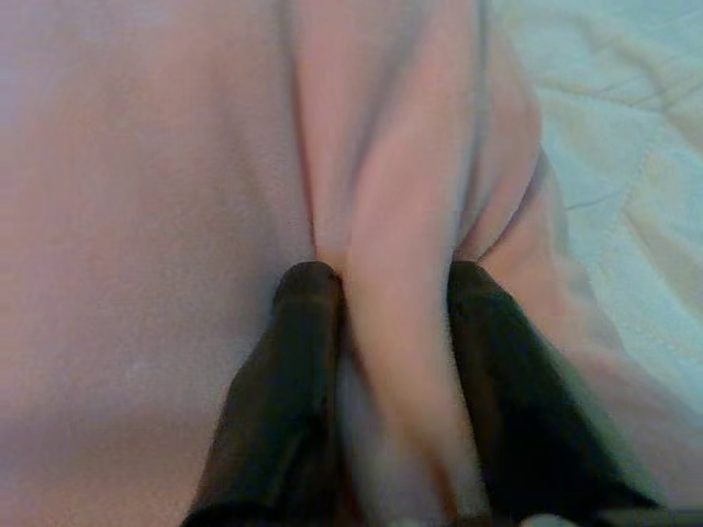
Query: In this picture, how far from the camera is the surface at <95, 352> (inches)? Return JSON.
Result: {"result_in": 3.0}
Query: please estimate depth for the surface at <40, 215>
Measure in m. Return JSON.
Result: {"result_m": 0.081}
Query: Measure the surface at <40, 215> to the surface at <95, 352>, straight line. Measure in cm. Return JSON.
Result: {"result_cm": 2.8}
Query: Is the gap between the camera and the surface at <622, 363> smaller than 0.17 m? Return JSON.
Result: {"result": true}
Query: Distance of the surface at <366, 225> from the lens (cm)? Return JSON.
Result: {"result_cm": 9.1}
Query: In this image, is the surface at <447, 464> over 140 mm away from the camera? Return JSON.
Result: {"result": false}
